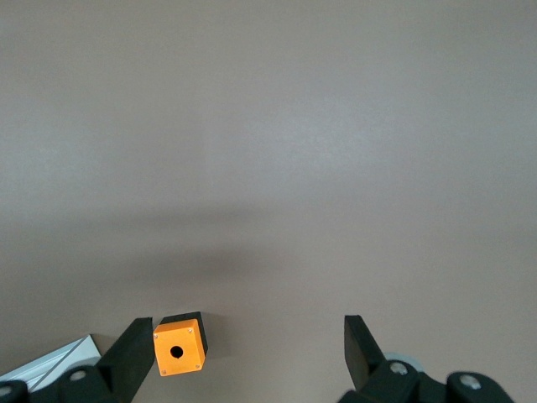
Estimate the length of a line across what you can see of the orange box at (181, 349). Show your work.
True size ≈ 9.7 cm
Endpoints: (175, 316), (185, 372)
Size in pixels = √((185 - 175)² + (372 - 316)²) = 57 px
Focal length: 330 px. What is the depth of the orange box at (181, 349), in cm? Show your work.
Depth = focal length · true size / size in pixels = 330 · 9.7 / 57 = 56.2 cm
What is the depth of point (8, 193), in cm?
58.0
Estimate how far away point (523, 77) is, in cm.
56.2
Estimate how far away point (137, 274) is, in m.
0.598
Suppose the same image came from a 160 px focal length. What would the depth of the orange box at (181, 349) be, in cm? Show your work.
Depth = focal length · true size / size in pixels = 160 · 9.7 / 57 = 27.2 cm
